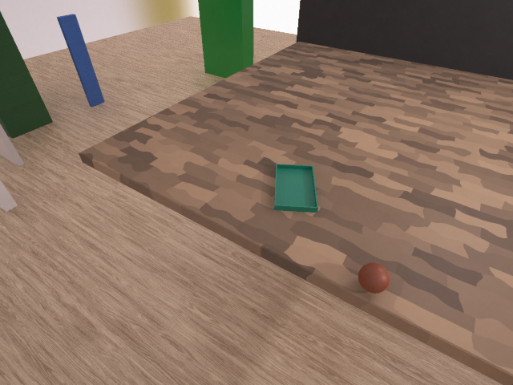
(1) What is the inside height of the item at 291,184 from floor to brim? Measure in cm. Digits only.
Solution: 1.0
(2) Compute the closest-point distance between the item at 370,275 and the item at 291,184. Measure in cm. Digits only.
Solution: 14.3
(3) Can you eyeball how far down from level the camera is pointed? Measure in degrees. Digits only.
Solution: 41
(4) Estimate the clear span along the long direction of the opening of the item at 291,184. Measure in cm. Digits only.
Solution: 12.8
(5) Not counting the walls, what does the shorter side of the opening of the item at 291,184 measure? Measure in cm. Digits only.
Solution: 7.6
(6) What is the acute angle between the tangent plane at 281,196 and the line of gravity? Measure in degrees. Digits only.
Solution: 90
